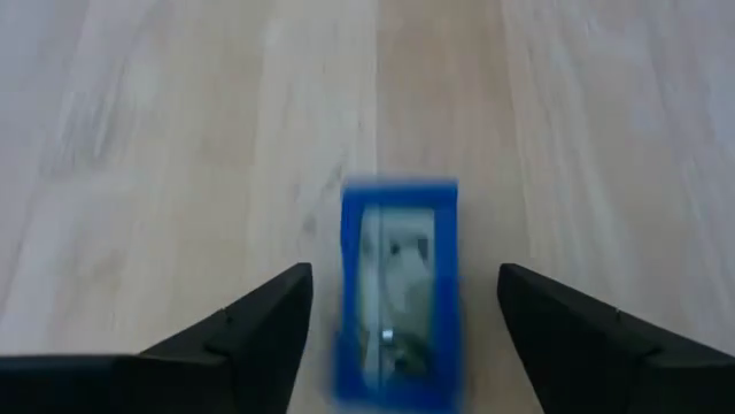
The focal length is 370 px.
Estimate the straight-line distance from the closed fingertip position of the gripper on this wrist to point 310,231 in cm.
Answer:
3.5

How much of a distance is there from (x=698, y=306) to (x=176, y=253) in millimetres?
160

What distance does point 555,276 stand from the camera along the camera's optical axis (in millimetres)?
107

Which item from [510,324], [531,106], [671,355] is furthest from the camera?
[531,106]

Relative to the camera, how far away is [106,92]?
0.156 meters

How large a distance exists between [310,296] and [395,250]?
0.091ft

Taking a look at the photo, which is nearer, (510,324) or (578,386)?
(578,386)

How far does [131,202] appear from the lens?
139 millimetres

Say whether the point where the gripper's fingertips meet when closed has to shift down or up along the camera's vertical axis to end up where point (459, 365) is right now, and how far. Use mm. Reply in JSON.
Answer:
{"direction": "down", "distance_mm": 24}

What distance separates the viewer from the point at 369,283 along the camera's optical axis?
0.108 m

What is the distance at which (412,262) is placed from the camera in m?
0.107

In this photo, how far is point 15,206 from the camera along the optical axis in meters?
0.147

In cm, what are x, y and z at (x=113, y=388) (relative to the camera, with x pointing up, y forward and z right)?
(-1.7, 3.6, -2.5)

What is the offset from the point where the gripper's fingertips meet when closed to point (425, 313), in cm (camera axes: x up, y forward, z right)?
(-0.9, -0.6, 0.5)

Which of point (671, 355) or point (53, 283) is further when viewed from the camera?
point (53, 283)

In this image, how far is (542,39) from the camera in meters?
0.129

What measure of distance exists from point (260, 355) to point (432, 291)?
0.171ft

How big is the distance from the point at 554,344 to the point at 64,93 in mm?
207

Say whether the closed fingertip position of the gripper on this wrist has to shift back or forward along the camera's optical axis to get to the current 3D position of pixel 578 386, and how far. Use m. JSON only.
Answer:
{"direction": "back", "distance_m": 0.037}

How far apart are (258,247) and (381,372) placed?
57 mm

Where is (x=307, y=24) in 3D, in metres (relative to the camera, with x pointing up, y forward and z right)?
(0.075, 0.148, -0.025)

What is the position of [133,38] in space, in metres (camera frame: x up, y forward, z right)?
(0.076, 0.163, -0.105)

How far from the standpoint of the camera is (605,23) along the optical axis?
12.7 centimetres

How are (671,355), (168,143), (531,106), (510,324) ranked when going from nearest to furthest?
(671,355) < (510,324) < (531,106) < (168,143)

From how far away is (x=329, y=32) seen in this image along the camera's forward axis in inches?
5.73

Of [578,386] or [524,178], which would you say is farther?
[524,178]

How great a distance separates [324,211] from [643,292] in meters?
0.097
